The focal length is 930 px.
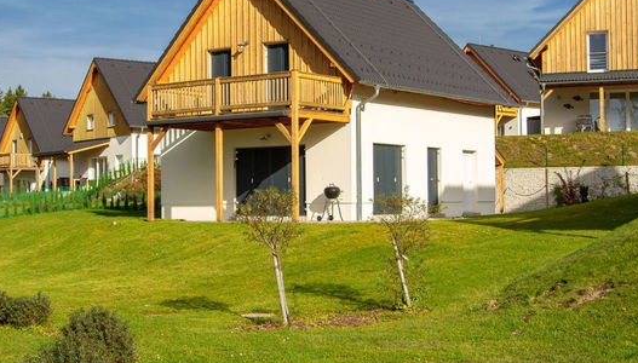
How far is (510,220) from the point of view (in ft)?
77.3

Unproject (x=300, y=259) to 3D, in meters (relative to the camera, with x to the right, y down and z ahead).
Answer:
(-0.40, 1.72, 20.55)

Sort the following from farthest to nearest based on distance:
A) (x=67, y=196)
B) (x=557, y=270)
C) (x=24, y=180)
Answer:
(x=24, y=180)
(x=67, y=196)
(x=557, y=270)

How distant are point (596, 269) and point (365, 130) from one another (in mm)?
13557

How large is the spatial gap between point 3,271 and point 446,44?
16734mm

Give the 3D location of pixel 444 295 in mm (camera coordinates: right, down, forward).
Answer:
(2011, 1827, 14956)

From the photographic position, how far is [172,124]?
89.1 ft

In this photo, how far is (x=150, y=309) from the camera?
1661 centimetres

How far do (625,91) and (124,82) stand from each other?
24827 mm

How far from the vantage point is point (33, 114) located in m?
58.3

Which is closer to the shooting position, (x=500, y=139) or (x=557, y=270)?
(x=557, y=270)

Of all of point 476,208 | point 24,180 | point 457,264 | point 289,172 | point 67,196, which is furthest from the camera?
point 24,180

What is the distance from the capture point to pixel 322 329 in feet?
42.7

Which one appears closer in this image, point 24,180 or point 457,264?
point 457,264

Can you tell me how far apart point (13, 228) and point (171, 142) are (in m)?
6.91

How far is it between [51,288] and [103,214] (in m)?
14.0

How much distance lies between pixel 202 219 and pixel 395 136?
6.64 meters

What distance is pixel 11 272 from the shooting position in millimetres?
24512

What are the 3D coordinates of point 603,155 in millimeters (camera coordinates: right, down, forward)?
(10639, -974, 34976)

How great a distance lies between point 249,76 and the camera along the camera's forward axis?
25.6m

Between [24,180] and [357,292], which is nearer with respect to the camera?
[357,292]

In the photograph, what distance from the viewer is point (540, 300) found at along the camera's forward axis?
12778mm

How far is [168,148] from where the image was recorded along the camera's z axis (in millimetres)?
30388
